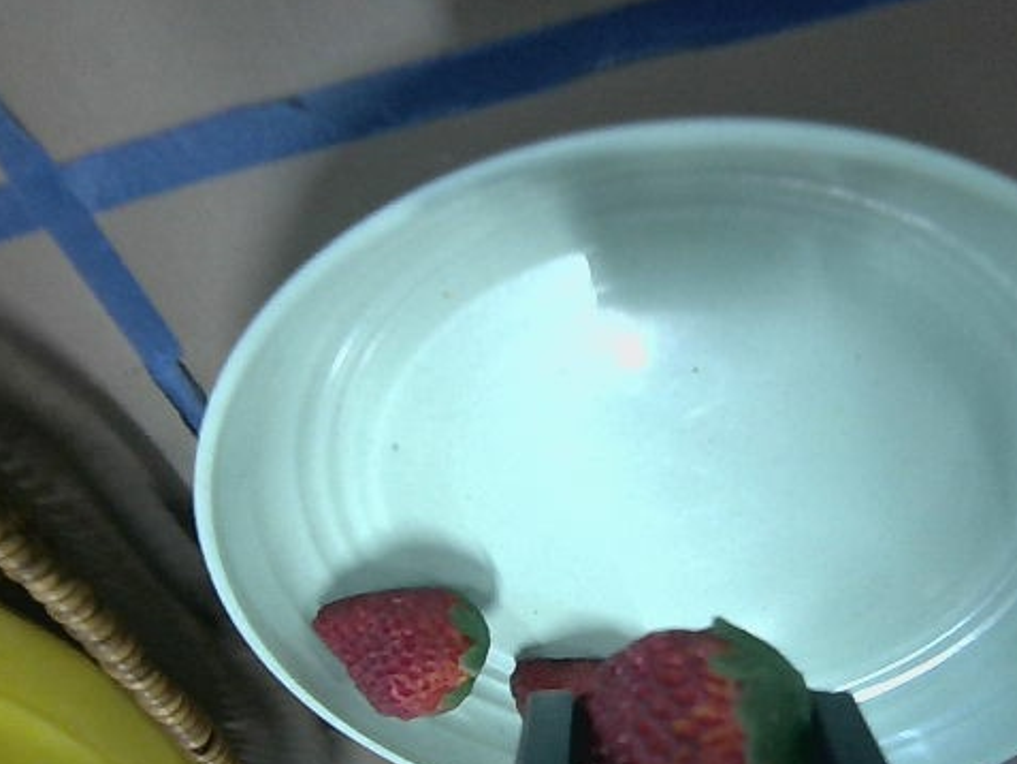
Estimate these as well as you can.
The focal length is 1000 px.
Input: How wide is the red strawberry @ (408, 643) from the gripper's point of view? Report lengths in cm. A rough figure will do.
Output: 3 cm
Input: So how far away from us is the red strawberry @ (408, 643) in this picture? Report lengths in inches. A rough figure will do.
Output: 9 in
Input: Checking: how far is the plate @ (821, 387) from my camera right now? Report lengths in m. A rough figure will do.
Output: 0.19 m
